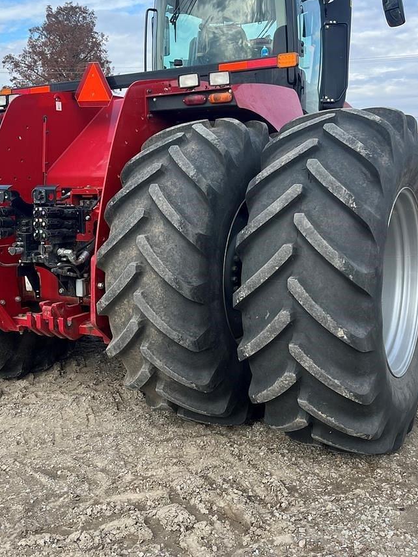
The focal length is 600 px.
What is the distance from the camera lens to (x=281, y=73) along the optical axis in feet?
12.5

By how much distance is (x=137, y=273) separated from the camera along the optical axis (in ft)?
7.99

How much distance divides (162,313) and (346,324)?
721 millimetres

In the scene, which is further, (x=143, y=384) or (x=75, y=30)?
(x=75, y=30)

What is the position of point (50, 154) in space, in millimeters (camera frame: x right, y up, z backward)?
(-898, 703, -3291)

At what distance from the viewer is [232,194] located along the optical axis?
262 cm

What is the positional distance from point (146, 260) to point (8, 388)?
1.58 meters

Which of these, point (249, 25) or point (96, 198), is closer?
point (96, 198)

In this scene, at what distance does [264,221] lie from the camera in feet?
7.51

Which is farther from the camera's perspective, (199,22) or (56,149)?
(199,22)

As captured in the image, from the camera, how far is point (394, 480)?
2.59 m

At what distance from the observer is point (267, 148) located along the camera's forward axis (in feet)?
8.18

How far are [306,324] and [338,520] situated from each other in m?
0.73

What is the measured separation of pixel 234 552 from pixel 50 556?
621mm

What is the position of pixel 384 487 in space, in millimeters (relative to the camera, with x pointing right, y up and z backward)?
(710, -843, -2533)

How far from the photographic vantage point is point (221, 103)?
2853mm

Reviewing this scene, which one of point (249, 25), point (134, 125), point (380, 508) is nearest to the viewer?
point (380, 508)

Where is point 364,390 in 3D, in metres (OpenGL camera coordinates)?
(0.58, -0.41, -2.30)

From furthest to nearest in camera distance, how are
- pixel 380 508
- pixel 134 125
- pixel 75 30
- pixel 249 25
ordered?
pixel 75 30 > pixel 249 25 > pixel 134 125 > pixel 380 508

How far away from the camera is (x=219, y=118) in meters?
3.29

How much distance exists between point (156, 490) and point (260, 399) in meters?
0.56

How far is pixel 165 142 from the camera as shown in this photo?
2.56 m

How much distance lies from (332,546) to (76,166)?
2237 mm
